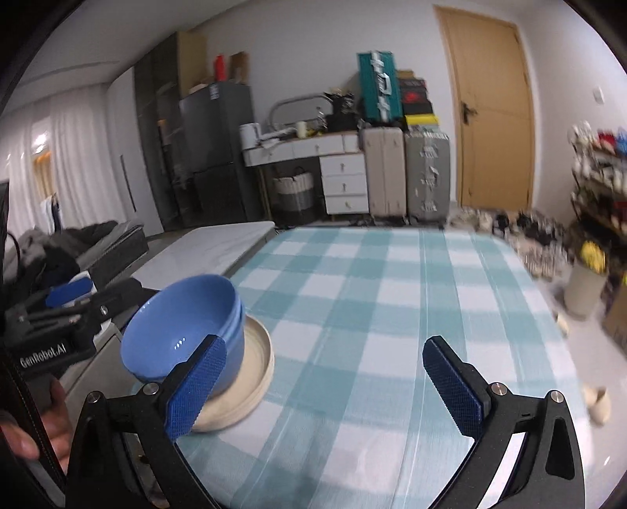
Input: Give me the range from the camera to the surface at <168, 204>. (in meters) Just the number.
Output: 2.28
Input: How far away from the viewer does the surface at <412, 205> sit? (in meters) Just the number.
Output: 1.71
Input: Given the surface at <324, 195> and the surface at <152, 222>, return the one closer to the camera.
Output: surface at <324, 195>
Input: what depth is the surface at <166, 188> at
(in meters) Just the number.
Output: 2.17
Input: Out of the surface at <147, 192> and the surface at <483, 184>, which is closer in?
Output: surface at <483, 184>
